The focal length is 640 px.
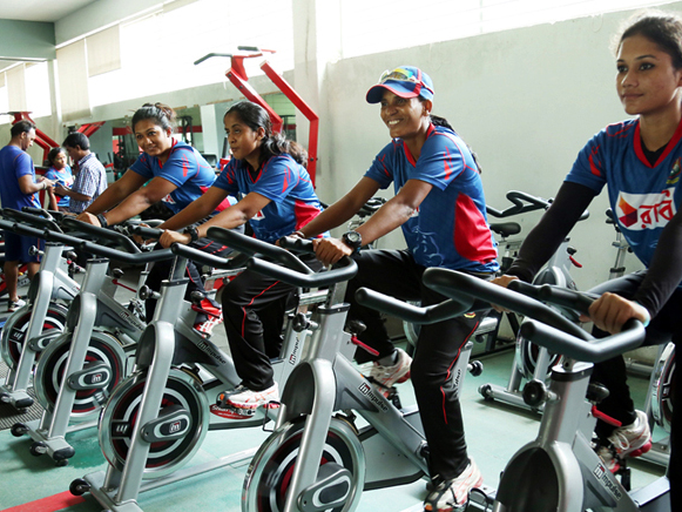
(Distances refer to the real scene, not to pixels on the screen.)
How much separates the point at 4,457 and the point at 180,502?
3.52 ft

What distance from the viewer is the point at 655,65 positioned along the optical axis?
4.88 feet

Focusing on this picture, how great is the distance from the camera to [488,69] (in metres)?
4.48

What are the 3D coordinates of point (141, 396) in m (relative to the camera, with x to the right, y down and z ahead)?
(-0.80, 0.57, 2.59)

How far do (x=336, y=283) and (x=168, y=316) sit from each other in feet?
2.93

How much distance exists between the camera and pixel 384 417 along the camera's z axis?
2225 mm

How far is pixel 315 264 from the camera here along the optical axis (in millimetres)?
2895

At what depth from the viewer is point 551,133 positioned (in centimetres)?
415

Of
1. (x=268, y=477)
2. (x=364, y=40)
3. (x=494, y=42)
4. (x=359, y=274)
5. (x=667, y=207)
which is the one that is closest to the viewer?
(x=667, y=207)

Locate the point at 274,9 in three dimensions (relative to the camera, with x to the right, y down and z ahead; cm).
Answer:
(-71, -262, 681)

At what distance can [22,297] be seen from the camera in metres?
6.69

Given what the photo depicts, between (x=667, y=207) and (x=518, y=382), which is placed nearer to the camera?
(x=667, y=207)

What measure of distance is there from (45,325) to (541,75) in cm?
347

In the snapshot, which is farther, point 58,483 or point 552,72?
point 552,72

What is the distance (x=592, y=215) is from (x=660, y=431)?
1.44 metres

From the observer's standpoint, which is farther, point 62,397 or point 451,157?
point 62,397

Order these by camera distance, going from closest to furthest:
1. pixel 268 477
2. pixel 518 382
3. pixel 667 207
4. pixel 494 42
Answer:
pixel 667 207
pixel 268 477
pixel 518 382
pixel 494 42

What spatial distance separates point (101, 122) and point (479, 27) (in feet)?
23.7

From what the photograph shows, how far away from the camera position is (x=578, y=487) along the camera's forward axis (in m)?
1.31

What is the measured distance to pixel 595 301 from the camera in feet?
3.84

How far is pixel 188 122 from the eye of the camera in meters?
7.74

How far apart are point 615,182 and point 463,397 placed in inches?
86.8

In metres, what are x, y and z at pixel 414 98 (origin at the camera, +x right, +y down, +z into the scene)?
(0.26, -0.56, 2.27)
